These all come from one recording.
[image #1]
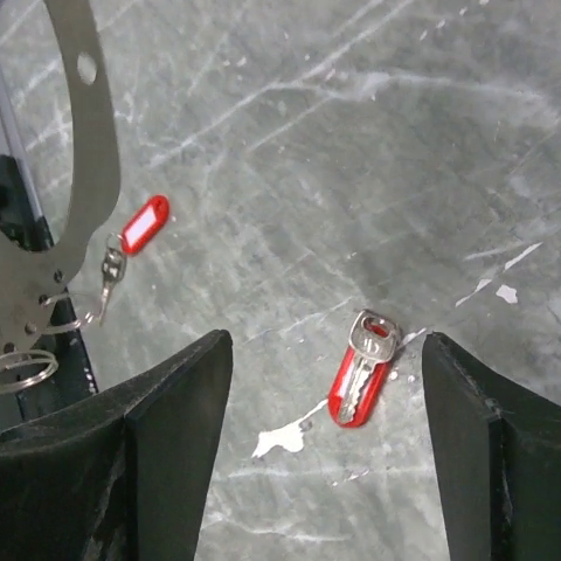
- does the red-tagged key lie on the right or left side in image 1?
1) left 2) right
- 2
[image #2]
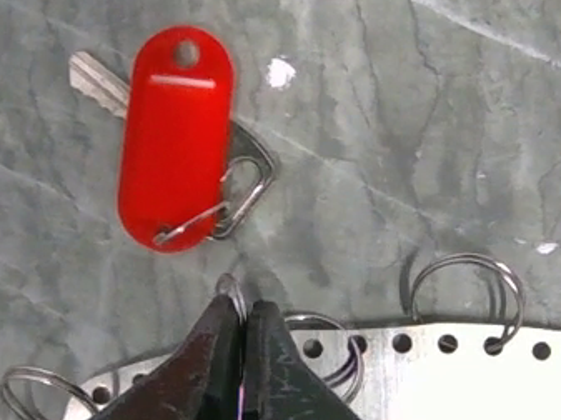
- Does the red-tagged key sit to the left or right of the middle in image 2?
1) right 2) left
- 2
